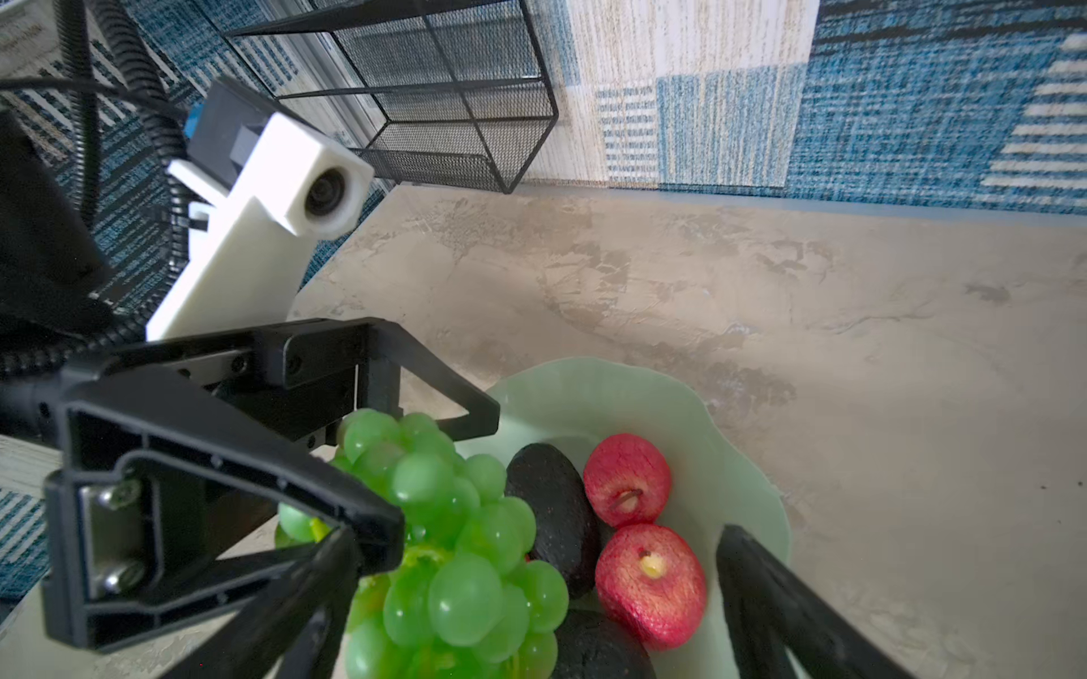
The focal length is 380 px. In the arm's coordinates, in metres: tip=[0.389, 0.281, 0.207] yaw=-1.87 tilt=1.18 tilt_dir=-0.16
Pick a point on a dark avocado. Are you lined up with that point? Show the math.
Dark avocado: at (541, 475)
Going straight down, the gripper lands at: (618, 615)
Gap right in the image: about -0.039 m
Gap up in the image: about 0.072 m
Image right, in the arm's axes = (cos(yaw), sin(yaw)) = (cos(-1.87), sin(-1.87)) = (-0.295, -0.956)
Image up, in the arm's axes = (-sin(yaw), cos(yaw)) = (0.956, -0.295)
Move = gap right * image right + gap up * image up = -0.039 * (-0.295, -0.956) + 0.072 * (0.956, -0.295) = (0.080, 0.016) m
Goal = tip + move = (0.389, 0.281) + (0.080, 0.016) = (0.469, 0.297) m
Distance to move = sqrt(0.080^2 + 0.016^2) = 0.082 m
Lined up (within 0.02 m)? 0.082 >= 0.02, so no
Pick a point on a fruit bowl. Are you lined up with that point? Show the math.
Fruit bowl: at (571, 402)
Going straight down, the gripper lands at: (618, 615)
Gap right in the image: about -0.019 m
Gap up in the image: about 0.126 m
Image right, in the arm's axes = (cos(yaw), sin(yaw)) = (cos(-1.87), sin(-1.87)) = (-0.295, -0.956)
Image up, in the arm's axes = (-sin(yaw), cos(yaw)) = (0.956, -0.295)
Move = gap right * image right + gap up * image up = -0.019 * (-0.295, -0.956) + 0.126 * (0.956, -0.295) = (0.126, -0.019) m
Goal = tip + move = (0.389, 0.281) + (0.126, -0.019) = (0.515, 0.262) m
Distance to move = sqrt(0.126^2 + (-0.019)^2) = 0.127 m
Lined up (within 0.02 m)? 0.127 >= 0.02, so no
